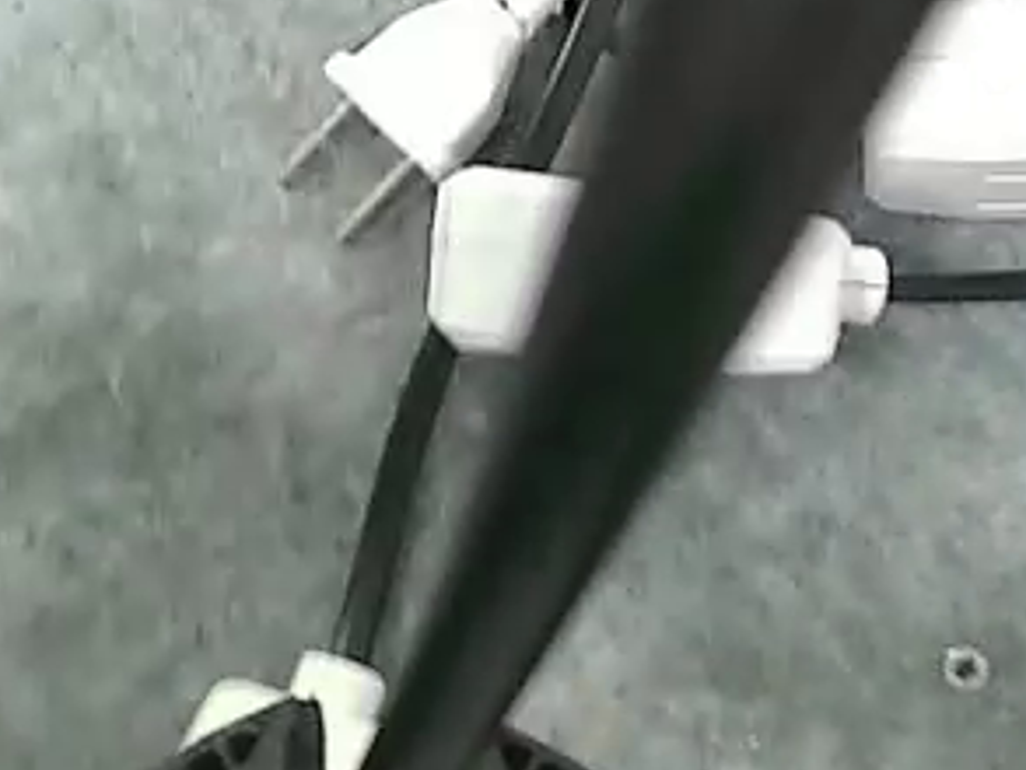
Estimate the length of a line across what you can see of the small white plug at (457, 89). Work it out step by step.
Actual span ≈ 1.9 cm
Endpoints: (407, 15), (487, 134)
Apparent span = √((487 - 407)² + (134 - 15)²) = 143 px
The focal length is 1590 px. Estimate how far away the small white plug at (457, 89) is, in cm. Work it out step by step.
Depth = focal length × actual span / apparent span = 1590 × 1.9 / 143 = 21.1 cm
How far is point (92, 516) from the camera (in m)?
0.228
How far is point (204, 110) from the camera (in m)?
0.242
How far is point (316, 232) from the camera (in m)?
0.235
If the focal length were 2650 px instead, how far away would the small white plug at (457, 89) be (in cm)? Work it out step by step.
Depth = focal length × actual span / apparent span = 2650 × 1.9 / 143 = 35.2 cm
